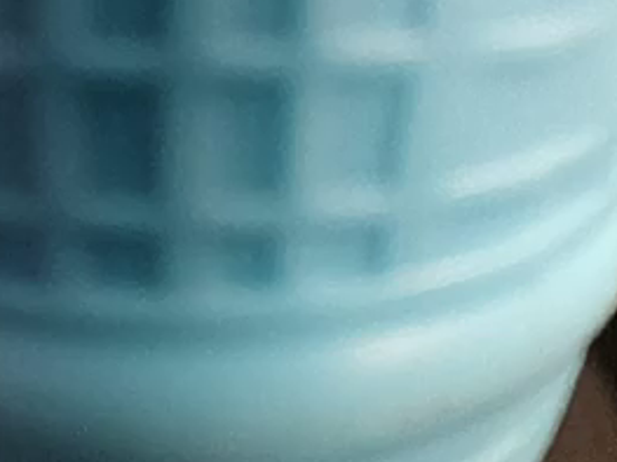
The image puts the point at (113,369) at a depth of 4.9 cm.
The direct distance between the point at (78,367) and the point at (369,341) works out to 1.9 cm.
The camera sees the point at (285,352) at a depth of 5.0 cm.
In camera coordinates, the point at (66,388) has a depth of 4.9 cm.
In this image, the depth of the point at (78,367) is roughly 4.9 cm.
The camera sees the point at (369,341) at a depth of 5.0 cm.
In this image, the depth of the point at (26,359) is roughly 4.9 cm.
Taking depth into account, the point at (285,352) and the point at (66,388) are 1.4 cm apart.
